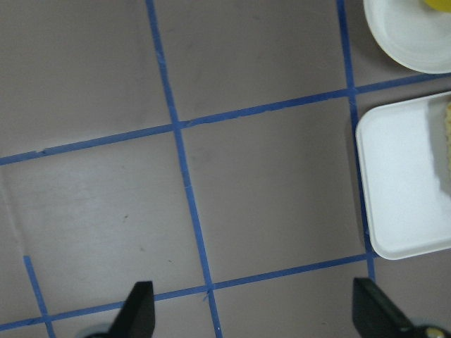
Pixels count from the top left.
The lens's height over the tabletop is 444 mm.
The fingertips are 297 mm off the tabletop.
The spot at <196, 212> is 0 mm above the tabletop.
